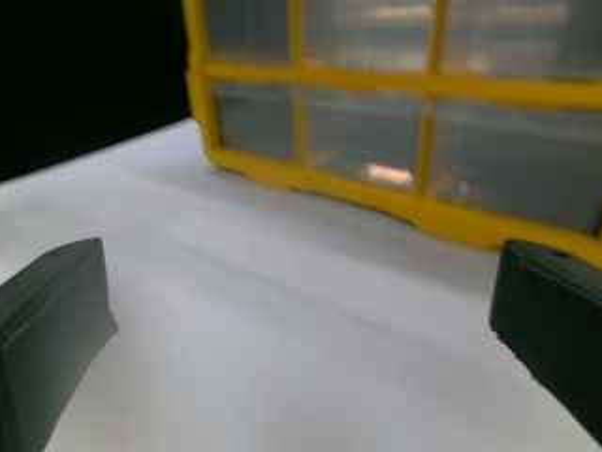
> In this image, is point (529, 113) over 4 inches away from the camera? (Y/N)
Y
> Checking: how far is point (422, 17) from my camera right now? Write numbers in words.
Eleven inches
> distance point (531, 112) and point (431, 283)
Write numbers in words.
Five inches
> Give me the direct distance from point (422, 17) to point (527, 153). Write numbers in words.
Five inches
